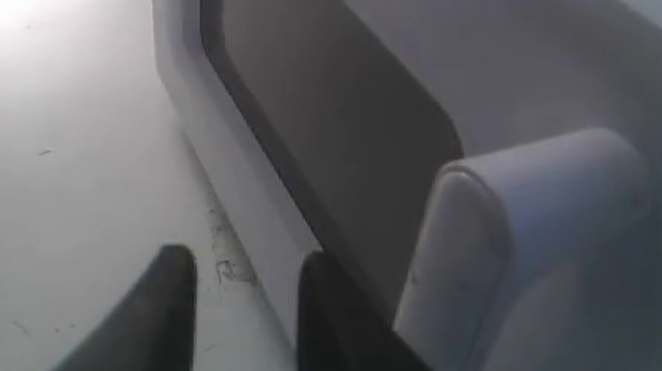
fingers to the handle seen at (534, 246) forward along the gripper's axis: 0.010m.
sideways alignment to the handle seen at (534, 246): Right by 0.048m.
